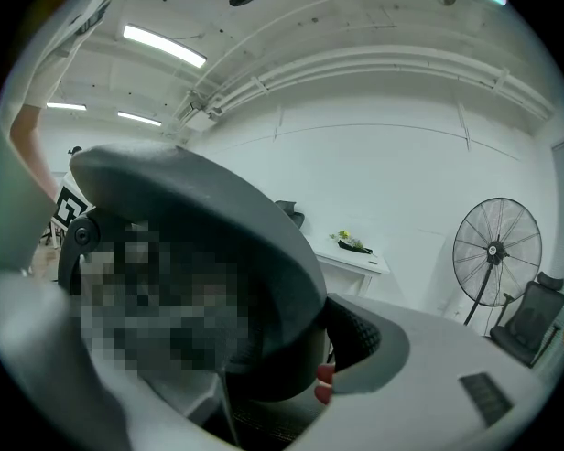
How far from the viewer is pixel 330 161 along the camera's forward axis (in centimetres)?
162.2

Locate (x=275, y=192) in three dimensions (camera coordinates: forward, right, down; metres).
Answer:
(2.064, -0.104, -0.500)

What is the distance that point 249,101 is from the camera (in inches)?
100.76

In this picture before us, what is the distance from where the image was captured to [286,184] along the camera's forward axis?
196.3 centimetres

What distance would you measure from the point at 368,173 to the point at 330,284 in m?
1.409

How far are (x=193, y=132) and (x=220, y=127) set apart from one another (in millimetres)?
1958

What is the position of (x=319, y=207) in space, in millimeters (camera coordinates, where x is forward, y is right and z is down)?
(1686, 473, -228)

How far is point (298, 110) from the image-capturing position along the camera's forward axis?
1.886m

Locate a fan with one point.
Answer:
(497, 249)

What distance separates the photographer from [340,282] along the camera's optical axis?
157.4 cm

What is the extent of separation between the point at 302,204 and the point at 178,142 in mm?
5853

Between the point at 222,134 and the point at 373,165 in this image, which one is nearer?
the point at 373,165

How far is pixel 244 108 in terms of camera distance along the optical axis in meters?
2.642

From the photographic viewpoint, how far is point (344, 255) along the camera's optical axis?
44.05 inches

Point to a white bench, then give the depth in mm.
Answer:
[354, 259], 1035 mm

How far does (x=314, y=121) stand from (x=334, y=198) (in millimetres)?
1232

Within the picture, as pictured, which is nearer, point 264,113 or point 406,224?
point 406,224

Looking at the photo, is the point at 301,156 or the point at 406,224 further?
the point at 301,156

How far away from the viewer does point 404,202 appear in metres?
1.177
